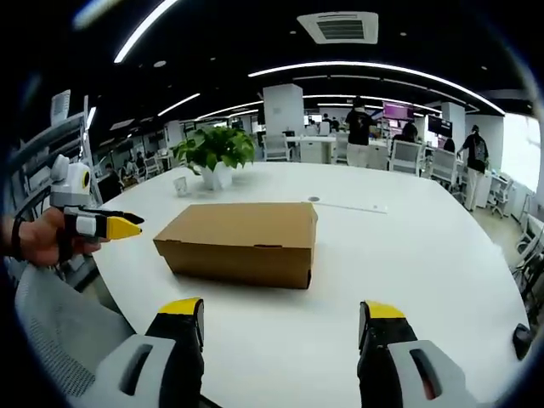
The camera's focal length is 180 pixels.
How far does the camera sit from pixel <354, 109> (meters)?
About 2.292m.
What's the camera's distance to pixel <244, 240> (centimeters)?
Estimated at 26.9cm.
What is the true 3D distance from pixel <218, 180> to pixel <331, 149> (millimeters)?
Somewhere around 2978mm.
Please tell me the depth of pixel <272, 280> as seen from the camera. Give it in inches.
Roughly 11.3in.
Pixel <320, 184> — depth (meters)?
Pixel <320, 184> sits about 0.755m away.
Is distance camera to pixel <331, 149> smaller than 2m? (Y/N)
N
